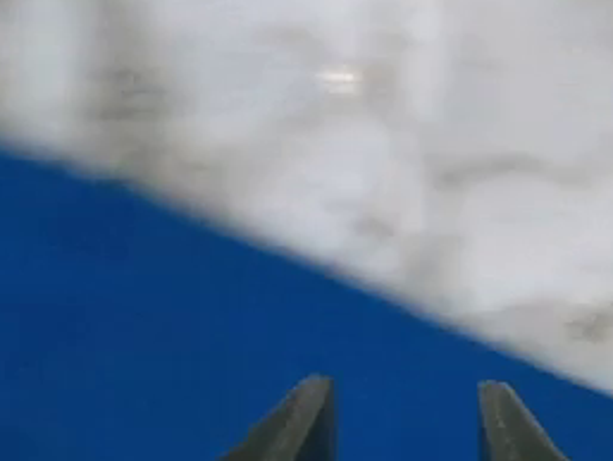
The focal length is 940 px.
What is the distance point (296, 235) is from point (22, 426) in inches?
3.75

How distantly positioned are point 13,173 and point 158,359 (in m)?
0.067

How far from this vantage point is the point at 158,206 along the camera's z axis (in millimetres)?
274

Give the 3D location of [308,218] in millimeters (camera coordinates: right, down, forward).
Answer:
(1, -3, 270)

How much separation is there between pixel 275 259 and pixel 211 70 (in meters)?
0.056

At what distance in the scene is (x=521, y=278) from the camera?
10.34 inches

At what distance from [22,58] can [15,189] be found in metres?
0.037

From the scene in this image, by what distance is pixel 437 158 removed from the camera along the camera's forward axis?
10.43 inches

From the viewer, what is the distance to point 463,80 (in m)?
0.263

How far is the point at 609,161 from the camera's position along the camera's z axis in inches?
10.16

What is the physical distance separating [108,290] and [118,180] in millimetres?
31

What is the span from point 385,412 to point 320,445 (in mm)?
143

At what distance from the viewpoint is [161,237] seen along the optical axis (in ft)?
0.893

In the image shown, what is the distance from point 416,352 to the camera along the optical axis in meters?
0.265

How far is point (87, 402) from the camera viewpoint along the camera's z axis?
10.76 inches

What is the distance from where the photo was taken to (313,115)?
269 mm

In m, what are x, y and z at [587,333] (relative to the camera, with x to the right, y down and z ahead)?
(0.081, 0.029, 0.260)

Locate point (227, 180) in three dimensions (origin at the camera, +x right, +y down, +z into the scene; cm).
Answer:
(-2.2, -1.4, 27.3)
